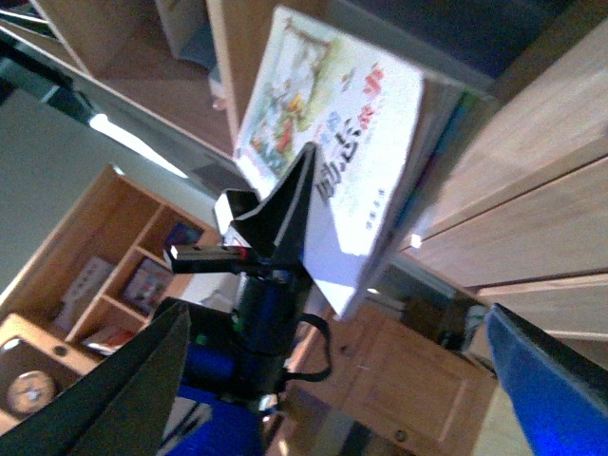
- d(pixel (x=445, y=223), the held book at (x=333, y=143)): 317 mm
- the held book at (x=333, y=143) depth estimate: 256 mm
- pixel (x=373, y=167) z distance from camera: 224 mm
